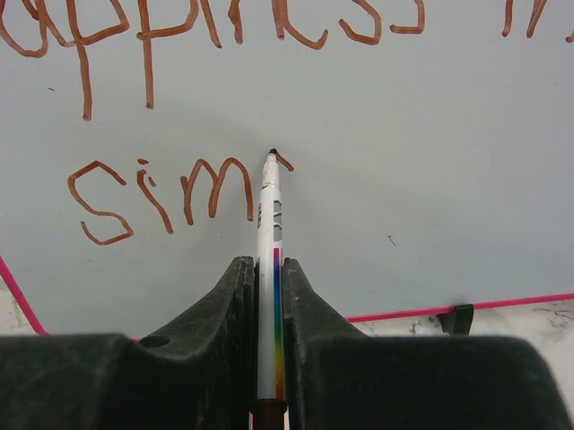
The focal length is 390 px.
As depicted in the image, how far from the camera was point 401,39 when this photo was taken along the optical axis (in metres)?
0.178

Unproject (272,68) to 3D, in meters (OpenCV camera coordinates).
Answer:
(-0.007, -0.068, 0.181)

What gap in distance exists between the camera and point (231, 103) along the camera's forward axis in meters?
0.189

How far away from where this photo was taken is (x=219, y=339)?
75 mm

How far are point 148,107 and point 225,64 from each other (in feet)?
0.141

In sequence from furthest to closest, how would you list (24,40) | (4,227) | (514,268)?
(514,268), (4,227), (24,40)

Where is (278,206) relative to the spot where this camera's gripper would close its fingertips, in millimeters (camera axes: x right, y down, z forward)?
(3, -23, 17)

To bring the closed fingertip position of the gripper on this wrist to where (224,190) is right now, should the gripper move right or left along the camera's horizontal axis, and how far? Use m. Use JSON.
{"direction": "left", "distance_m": 0.028}

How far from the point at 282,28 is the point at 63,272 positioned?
0.618 feet

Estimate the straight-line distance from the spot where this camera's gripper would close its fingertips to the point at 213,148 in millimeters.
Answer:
81

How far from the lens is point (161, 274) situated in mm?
241

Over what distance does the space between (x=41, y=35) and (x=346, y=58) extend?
0.134 metres

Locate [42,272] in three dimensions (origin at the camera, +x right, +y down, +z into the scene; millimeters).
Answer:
(-147, 35, 231)

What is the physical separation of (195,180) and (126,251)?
6.4 cm

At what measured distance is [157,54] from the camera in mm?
173

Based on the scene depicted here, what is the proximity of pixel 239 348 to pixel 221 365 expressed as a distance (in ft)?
0.070

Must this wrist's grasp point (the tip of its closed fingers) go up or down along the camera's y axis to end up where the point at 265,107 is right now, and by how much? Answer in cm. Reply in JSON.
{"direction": "up", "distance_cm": 7.3}

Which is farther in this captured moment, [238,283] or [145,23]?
[145,23]

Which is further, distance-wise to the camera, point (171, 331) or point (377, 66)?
point (377, 66)

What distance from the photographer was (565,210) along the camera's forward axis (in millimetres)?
240

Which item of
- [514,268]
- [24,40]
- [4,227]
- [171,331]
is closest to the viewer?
[171,331]

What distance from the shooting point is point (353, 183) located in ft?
0.716

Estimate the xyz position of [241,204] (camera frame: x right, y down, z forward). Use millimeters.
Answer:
(-26, -6, 220)

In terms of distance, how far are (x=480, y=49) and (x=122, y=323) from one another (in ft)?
0.865

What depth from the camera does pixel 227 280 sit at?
119 millimetres

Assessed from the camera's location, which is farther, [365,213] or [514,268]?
[514,268]

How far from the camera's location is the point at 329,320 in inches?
3.43
